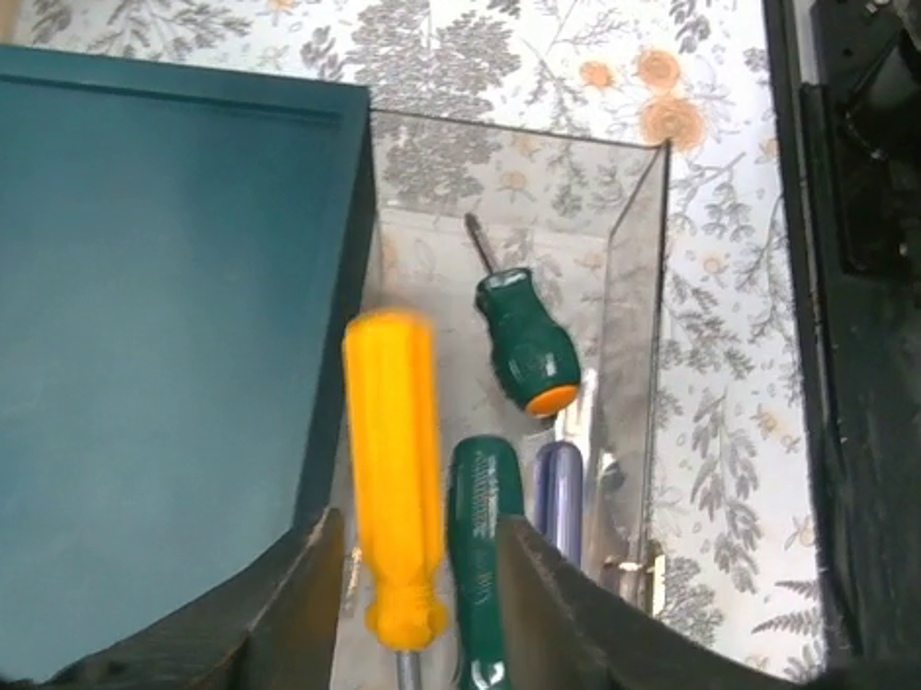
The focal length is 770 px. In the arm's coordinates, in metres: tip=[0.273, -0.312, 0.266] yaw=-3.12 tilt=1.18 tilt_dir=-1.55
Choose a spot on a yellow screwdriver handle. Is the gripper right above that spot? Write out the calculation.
Yellow screwdriver handle: pixel (390, 372)
Going straight down, the gripper lands at: (417, 529)
Error right in the picture ≈ -0.005 m
Error up in the picture ≈ 0.026 m
Picture right, in the arm's axes = (cos(yaw), sin(yaw)) = (cos(-3.12), sin(-3.12)) = (-1.000, -0.022)
Picture up, in the arm's axes = (-sin(yaw), cos(yaw)) = (0.022, -1.000)
Move = error right × picture right + error up × picture up = -0.005 × (-1.000, -0.022) + 0.026 × (0.022, -1.000) = (0.006, -0.026) m
Target = tip + move = (0.273, -0.312) + (0.006, -0.026) = (0.279, -0.338) m
Length of the move = √(0.006² + (-0.026)²) = 0.027 m
Lined up (within 0.02 m)? 0.027 ≥ 0.02, so no
